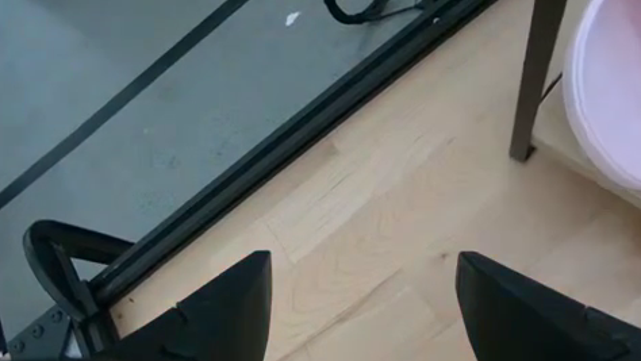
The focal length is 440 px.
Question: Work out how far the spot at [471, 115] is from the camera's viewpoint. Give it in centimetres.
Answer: about 29.8 centimetres

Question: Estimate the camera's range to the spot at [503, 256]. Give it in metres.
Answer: about 0.264 metres

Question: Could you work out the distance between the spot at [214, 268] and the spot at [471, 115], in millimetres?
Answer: about 216 millimetres

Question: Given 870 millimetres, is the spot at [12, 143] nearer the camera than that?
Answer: nope

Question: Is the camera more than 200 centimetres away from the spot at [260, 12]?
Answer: nope

